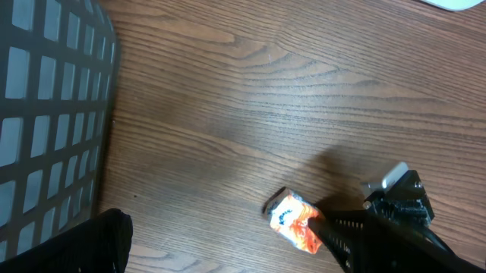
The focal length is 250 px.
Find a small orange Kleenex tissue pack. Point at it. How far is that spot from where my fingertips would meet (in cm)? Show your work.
Where the fingertips would meet: at (242, 224), depth: about 9.5 cm
Small orange Kleenex tissue pack: at (289, 211), depth: about 29.3 cm
Ahead = object depth - fingertip depth = 29.3 - 9.5 = 19.8 cm
Right of the fingertips: about 5.5 cm
Down from the fingertips: about 5.5 cm
Straight-line distance = sqrt(ahead^2 + right^2 + down^2) = sqrt(19.8^2 + 5.5^2 + 5.5^2) = 21.3 cm
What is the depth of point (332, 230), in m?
0.268
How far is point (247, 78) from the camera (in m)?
0.297
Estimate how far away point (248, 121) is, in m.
0.303
